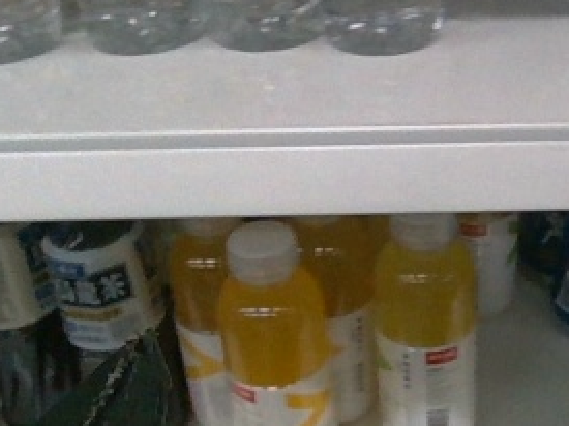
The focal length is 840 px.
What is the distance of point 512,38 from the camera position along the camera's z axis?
423mm

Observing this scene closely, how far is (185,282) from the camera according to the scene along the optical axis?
21.86 inches

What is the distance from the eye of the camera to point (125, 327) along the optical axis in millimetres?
553

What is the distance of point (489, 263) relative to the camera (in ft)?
2.15

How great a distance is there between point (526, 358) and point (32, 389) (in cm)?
36.4

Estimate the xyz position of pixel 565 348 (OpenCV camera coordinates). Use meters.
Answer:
(0.225, 0.110, 0.648)

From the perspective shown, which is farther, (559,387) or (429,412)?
(559,387)

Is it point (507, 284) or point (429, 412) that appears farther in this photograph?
point (507, 284)

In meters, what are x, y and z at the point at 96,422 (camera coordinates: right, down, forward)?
(-0.018, 0.021, 0.086)

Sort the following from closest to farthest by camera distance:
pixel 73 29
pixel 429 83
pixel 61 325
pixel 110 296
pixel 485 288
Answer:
pixel 429 83
pixel 73 29
pixel 110 296
pixel 61 325
pixel 485 288

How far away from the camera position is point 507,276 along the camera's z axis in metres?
0.67

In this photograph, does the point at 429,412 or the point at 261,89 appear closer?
the point at 261,89

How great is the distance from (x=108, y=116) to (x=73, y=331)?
22.2 cm

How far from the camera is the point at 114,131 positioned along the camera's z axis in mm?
366

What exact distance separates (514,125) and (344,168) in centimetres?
7.3

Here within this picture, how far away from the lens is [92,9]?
438 millimetres

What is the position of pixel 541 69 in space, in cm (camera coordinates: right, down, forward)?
(12.2, -6.9, 38.4)

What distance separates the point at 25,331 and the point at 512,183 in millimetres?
380

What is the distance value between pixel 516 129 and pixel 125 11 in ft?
0.69

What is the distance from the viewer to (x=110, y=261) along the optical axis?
53.0 centimetres

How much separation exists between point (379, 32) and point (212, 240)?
0.19 metres

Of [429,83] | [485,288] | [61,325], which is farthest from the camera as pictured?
[485,288]

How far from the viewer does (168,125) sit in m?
0.36
